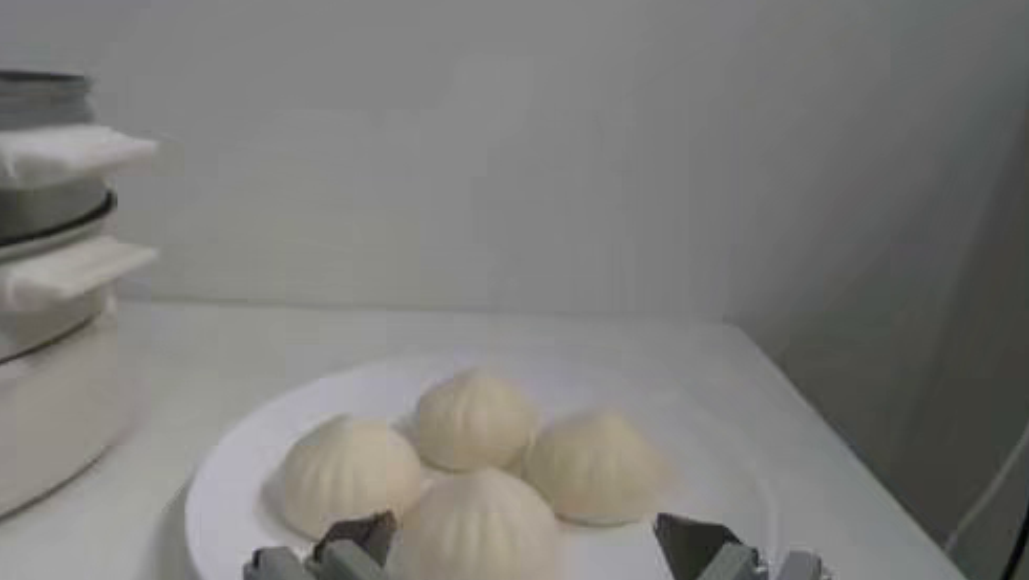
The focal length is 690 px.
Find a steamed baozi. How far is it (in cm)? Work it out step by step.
Location: (349, 467)
Edge pixels: (279, 491), (414, 452)
Apparent size = √((414 − 279)² + (491 − 452)²) = 141 px
True size ≈ 7.4 cm
Depth = focal length × true size ÷ apparent size = 690 × 7.4 ÷ 141 = 36.2 cm
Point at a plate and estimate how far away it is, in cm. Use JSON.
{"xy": [610, 555], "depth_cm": 35.8}
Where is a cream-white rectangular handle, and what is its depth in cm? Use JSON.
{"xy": [32, 158], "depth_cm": 30.9}
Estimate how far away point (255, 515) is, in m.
0.360
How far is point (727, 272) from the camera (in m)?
0.709
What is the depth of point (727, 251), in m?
0.699
